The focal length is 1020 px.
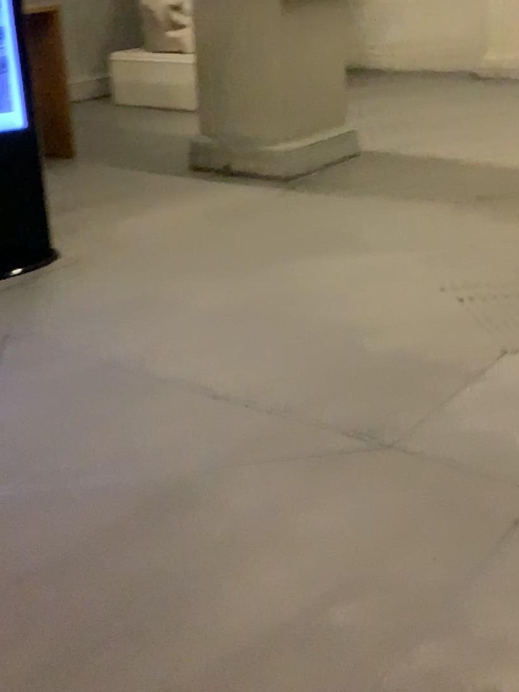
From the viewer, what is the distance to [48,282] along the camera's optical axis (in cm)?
475

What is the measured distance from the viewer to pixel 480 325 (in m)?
4.00

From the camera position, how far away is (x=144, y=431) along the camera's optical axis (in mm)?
3289

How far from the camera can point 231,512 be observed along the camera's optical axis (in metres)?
2.82

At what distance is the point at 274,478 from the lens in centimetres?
298

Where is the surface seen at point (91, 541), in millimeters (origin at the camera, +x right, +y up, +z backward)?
(-438, -507, -2727)

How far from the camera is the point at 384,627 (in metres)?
2.35

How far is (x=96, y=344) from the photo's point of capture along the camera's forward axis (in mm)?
4000

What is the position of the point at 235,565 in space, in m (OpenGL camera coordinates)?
(-0.06, -0.54, -2.60)

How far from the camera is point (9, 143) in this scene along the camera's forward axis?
484 centimetres

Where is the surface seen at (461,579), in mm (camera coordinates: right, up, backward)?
(482, -555, -2502)

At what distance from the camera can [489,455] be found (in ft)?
10.0
